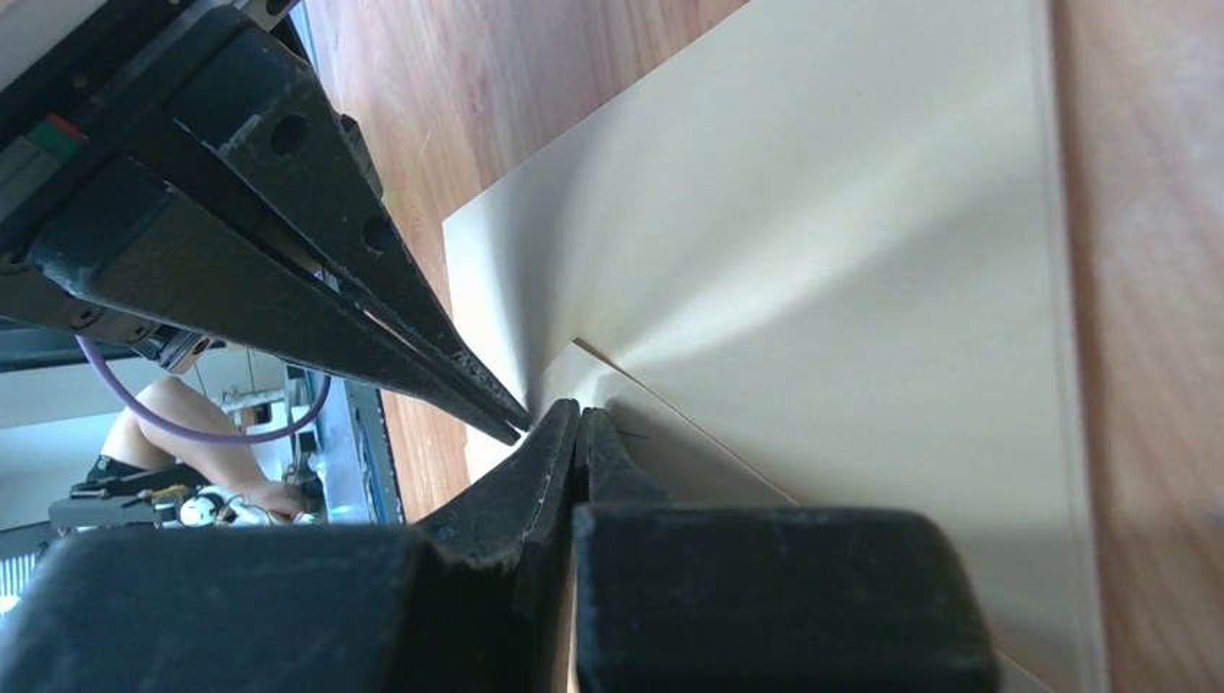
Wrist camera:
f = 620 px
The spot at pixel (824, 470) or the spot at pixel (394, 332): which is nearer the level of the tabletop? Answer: The spot at pixel (824, 470).
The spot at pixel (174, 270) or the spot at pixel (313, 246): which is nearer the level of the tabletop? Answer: The spot at pixel (313, 246).
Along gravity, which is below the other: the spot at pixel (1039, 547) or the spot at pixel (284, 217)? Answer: The spot at pixel (1039, 547).
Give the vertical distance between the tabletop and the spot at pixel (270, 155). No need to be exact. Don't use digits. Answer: Seven centimetres.
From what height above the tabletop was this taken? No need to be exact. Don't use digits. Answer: Seven centimetres.
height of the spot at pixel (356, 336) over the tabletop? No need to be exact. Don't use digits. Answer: Five centimetres.
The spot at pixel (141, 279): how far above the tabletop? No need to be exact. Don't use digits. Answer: Nine centimetres.
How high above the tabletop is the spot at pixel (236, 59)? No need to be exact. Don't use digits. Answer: Seven centimetres.
